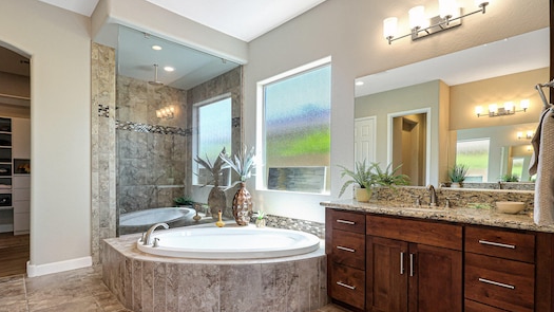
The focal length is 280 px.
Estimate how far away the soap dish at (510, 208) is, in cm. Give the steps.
Opposite edges: (495, 207), (525, 207)
True span ≈ 19.0 cm
Span in pixels = 525 - 495 = 30 px
Distance from the camera = focal length × true span / span in pixels = 280 × 19.0 / 30 = 177.3 cm
